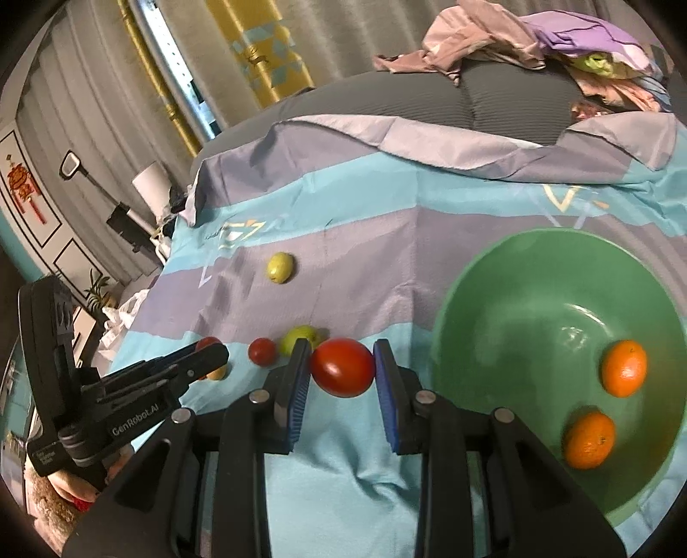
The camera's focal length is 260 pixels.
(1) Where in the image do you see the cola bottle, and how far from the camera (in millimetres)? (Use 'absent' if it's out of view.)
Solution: absent
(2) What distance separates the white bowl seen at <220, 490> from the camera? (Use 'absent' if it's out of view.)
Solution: absent
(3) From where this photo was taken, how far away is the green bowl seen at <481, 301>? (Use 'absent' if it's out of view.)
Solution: ~183mm
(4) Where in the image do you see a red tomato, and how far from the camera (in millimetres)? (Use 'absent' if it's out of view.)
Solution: <342, 367>, 106mm
